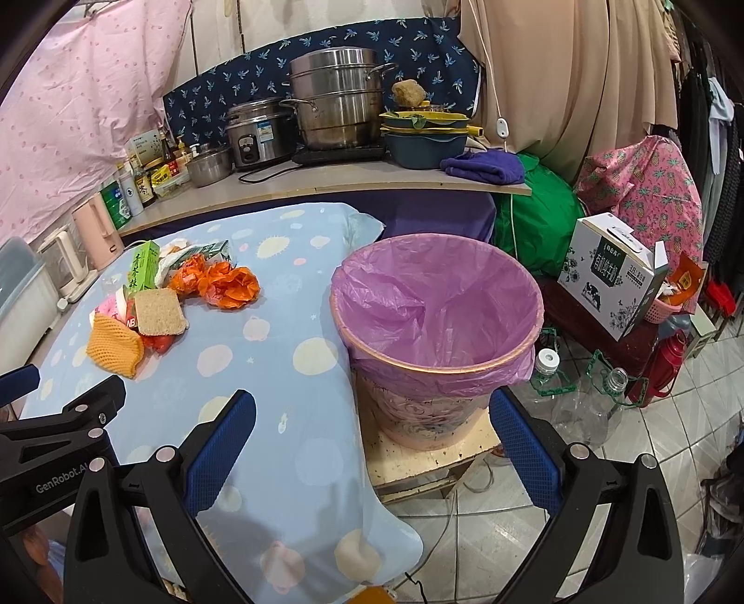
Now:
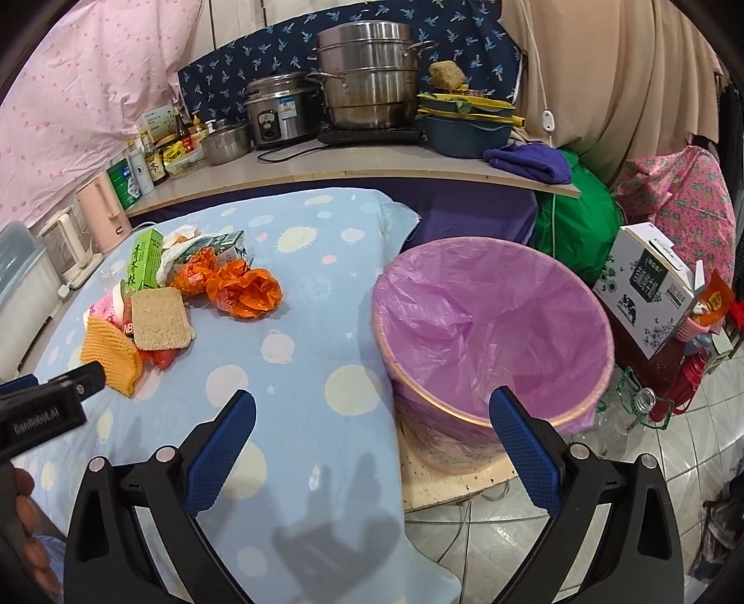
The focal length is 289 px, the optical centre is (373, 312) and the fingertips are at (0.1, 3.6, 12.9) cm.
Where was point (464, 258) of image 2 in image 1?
[414, 252]
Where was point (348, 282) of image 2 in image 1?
[315, 278]
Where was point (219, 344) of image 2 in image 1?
[208, 330]
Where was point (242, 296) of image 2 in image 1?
[227, 291]
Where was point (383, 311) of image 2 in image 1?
[338, 293]
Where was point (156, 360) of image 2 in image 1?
[155, 346]
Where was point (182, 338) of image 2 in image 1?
[178, 327]
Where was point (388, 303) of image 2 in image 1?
[343, 287]
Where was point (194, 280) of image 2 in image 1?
[188, 280]
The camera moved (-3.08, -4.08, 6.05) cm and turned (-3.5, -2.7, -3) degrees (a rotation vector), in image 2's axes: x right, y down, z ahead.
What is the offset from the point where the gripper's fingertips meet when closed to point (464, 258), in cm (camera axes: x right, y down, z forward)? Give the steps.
In image 1: (414, 252)
Lens distortion: too large to triangulate
Depth by eye ~ 34.4 cm
Right of the camera ~ 11.3 cm
Down from the camera ~ -6.8 cm
From the fingertips = (right, down, depth) - fingertips = (11.3, -6.8, 34.4) - (0.1, 3.6, 12.9) = (11.2, -10.4, 21.5) cm
Between the fingers? no
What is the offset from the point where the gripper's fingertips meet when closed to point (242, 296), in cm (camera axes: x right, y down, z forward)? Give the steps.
In image 1: (227, 291)
Lens distortion: too large to triangulate
Depth by eye ~ 28.6 cm
Right of the camera ~ -14.1 cm
Down from the camera ~ -1.7 cm
From the fingertips = (right, down, depth) - fingertips = (-14.1, -1.7, 28.6) - (0.1, 3.6, 12.9) = (-14.2, -5.3, 15.7) cm
Between the fingers? no
